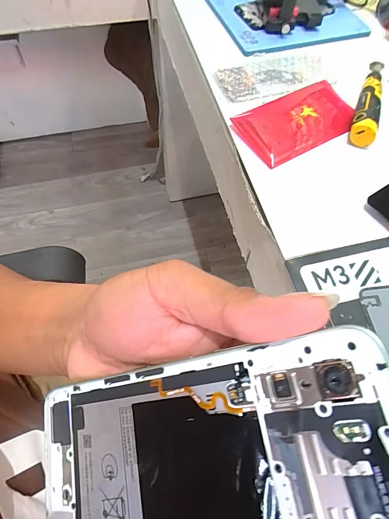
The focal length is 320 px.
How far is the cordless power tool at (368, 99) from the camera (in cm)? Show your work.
Edge pixels: (380, 62), (359, 148)
Physical span parallel to the image plane ≈ 11.3 cm
Span in pixels = √((380 − 359)² + (148 − 62)²) = 89 px
Distance = focal length × physical span / span in pixels = 320 × 11.3 / 89 = 40.6 cm
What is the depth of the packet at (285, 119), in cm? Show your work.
Edge pixels: (247, 145), (342, 99)
Physical span parallel to the image plane ≈ 13.4 cm
Span in pixels = √((342 − 247)² + (145 − 99)²) = 106 px
Distance = focal length × physical span / span in pixels = 320 × 13.4 / 106 = 40.5 cm
